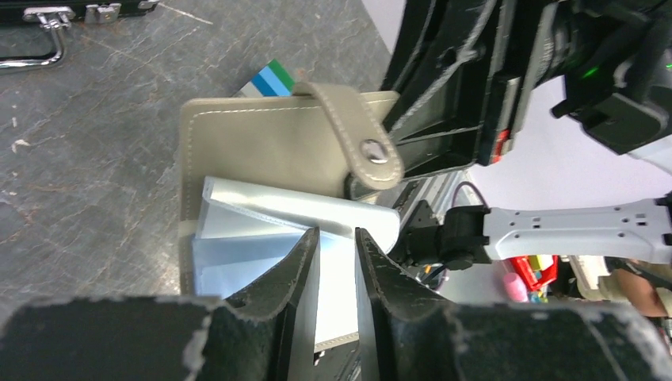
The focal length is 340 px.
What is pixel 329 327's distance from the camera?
17.7 cm

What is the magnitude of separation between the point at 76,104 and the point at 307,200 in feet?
0.943

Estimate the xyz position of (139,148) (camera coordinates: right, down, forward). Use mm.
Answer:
(-199, -43, 336)

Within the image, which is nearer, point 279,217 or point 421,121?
point 279,217

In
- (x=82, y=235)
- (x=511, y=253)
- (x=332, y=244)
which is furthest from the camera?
(x=511, y=253)

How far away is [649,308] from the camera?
4.144 ft

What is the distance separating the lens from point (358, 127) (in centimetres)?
12.7

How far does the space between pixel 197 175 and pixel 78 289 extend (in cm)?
24.1

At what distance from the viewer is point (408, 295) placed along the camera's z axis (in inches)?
3.06

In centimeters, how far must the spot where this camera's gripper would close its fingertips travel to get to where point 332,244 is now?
1.1

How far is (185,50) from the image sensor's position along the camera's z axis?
0.390 meters

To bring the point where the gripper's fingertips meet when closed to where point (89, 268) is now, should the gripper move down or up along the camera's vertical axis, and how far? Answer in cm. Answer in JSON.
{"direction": "down", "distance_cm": 4.7}

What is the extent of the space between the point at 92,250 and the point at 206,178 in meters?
0.239

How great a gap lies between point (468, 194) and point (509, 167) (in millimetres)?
107

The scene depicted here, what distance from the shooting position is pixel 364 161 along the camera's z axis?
11.8 centimetres

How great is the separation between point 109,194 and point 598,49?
1.310ft

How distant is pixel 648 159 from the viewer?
0.265 m

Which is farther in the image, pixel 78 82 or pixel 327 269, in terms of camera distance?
pixel 78 82

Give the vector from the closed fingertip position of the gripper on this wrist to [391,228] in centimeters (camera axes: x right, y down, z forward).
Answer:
(2.7, 0.0, 2.1)

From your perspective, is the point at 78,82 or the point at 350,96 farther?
the point at 78,82

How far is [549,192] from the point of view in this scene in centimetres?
73.7

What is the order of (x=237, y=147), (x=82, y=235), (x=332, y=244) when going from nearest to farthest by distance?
(x=237, y=147) → (x=332, y=244) → (x=82, y=235)

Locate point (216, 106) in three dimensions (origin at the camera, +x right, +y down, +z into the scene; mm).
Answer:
(-43, -29, 117)

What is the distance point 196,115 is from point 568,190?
0.793 meters

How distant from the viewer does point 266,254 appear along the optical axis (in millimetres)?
155

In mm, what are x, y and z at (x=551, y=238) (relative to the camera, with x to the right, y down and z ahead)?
(263, 58, 428)

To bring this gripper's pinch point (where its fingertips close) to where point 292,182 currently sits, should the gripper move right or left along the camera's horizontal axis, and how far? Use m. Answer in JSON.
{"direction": "left", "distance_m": 0.020}
